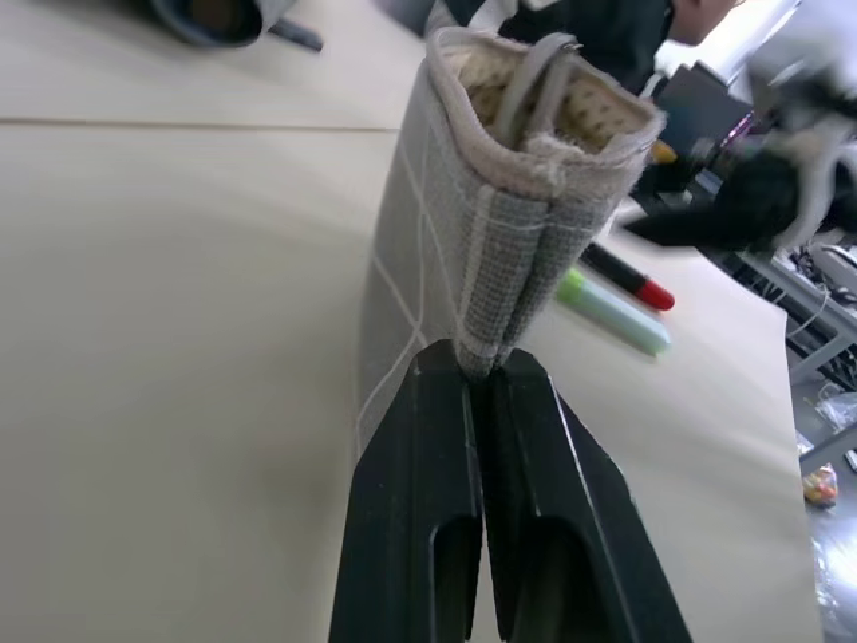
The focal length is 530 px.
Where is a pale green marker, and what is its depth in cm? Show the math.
Position in the image: (608, 311)
Edges: (606, 329), (624, 300)
Apparent span = √((624 − 606)² + (329 − 300)²) = 34 px
Real span ≈ 2.3 cm
Distance from the camera = focal length × real span / apparent span = 530 × 2.3 / 34 = 35.9 cm
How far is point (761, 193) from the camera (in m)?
0.240
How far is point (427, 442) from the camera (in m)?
0.063
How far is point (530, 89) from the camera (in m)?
0.117
